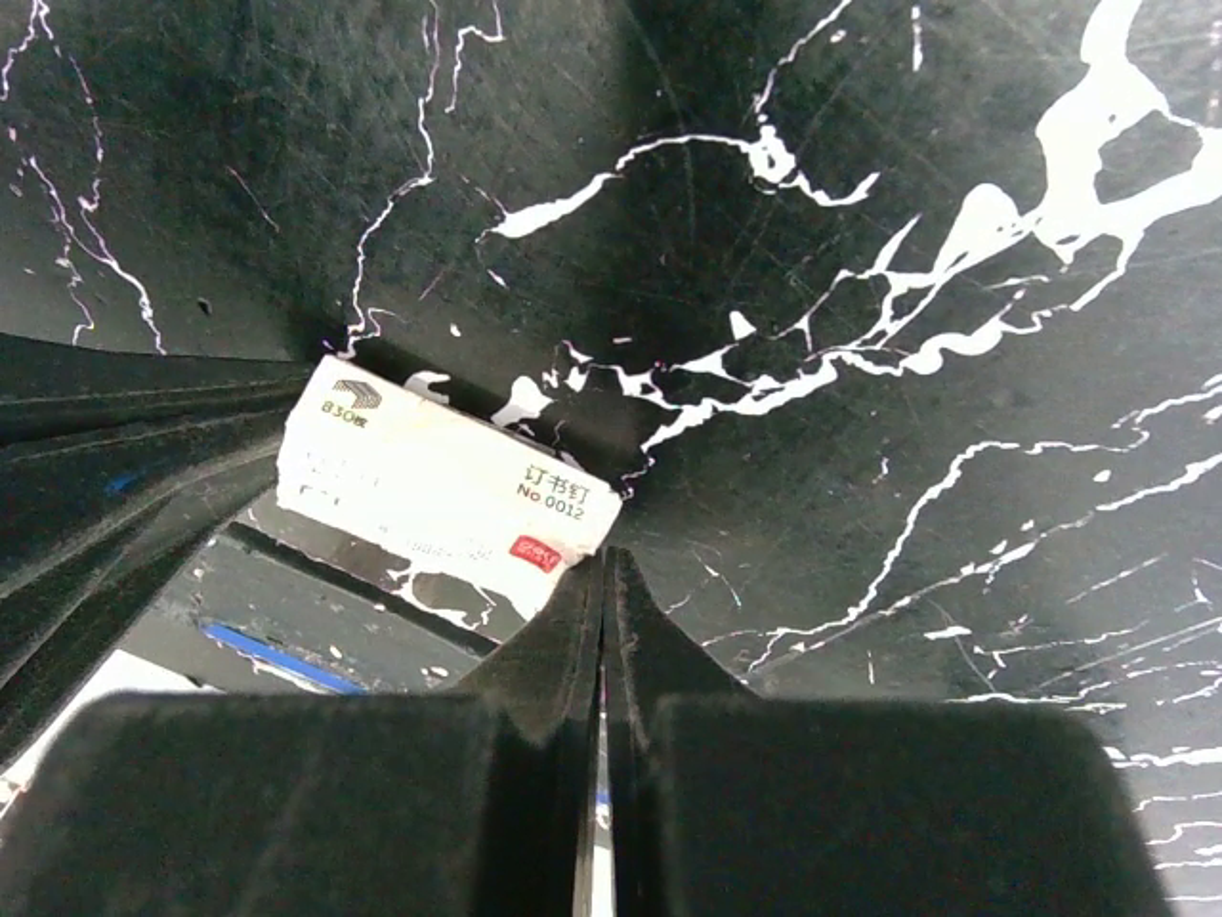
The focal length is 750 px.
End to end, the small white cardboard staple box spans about 54 millimetres.
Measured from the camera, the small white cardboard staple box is 125 millimetres away.
